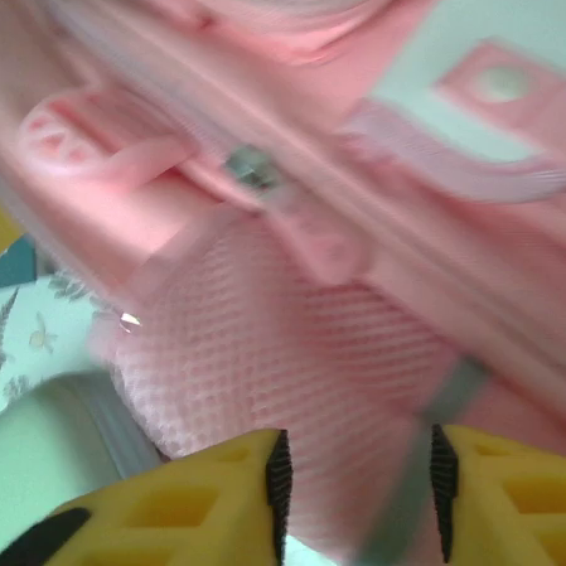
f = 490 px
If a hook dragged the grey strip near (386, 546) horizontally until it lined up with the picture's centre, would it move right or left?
left

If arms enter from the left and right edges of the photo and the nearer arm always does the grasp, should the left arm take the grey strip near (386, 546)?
no

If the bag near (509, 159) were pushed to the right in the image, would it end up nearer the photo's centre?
no

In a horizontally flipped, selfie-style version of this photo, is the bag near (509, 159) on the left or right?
left

